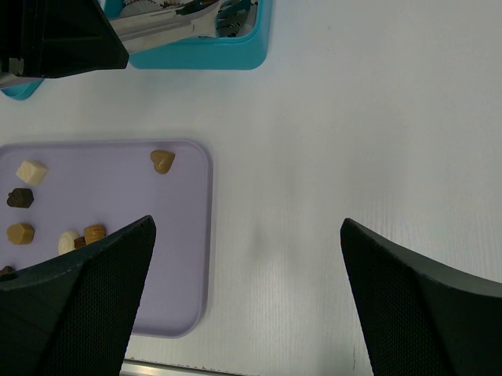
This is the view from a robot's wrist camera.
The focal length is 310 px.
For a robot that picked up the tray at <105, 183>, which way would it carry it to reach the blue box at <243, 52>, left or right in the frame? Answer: right
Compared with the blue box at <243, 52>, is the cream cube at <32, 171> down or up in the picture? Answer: down
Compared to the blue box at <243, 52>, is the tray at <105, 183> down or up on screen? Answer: down
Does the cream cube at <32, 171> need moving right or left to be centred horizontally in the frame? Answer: right
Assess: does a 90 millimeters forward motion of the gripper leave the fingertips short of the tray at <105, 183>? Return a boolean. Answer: true
